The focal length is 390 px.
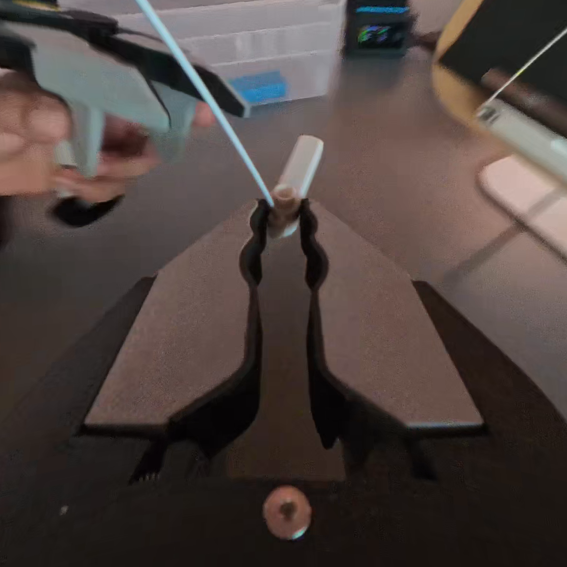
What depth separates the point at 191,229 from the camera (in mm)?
296

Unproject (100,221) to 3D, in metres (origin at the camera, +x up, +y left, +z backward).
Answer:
(0.050, 0.141, -0.299)

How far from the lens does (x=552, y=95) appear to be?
21.9 centimetres

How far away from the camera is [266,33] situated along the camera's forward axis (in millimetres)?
319

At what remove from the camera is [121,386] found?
0.072m

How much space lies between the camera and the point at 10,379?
0.768 ft

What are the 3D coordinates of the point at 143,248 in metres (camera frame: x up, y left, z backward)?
(0.028, 0.103, -0.286)

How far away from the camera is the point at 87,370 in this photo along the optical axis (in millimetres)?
75

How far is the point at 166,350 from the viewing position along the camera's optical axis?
78 millimetres

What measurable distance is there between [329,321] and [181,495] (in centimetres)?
4.2

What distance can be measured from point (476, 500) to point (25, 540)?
60 millimetres

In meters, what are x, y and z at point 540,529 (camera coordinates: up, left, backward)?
(-0.031, -0.034, -0.056)

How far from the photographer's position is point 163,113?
0.459 ft

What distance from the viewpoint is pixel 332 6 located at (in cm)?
31.5
